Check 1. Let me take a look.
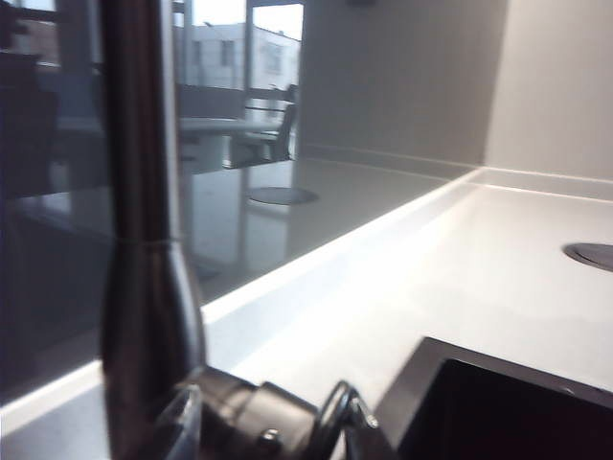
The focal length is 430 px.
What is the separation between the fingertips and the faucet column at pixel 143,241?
8.9cm
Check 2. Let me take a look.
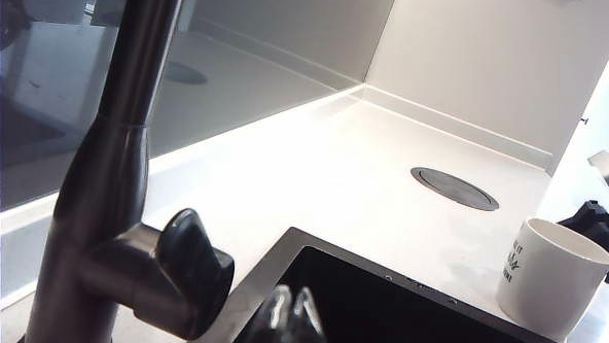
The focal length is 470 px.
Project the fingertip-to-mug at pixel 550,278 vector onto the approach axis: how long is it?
25.8cm
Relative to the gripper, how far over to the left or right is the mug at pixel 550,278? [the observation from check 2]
21.1cm right
